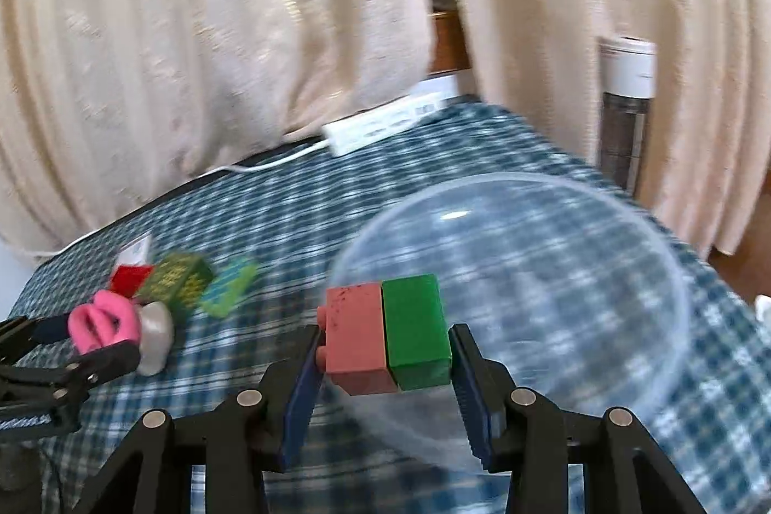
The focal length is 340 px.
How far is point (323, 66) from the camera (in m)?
0.485
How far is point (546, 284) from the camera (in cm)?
21.0
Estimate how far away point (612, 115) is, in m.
0.461
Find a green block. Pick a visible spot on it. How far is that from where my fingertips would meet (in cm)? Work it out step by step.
Where the fingertips would meet: at (392, 338), depth ≈ 12.9 cm
Green block: at (419, 350), depth ≈ 9.7 cm
Ahead = object depth − fingertip depth = 9.7 − 12.9 = -3.2 cm
Right of the fingertips ≈ 0.8 cm
Down from the fingertips ≈ -0.5 cm
Straight-line distance = √(ahead² + right² + down²) = √((-3.2)² + 0.8² + (-0.5)²) = 3.3 cm
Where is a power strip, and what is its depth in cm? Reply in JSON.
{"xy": [346, 135], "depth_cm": 45.1}
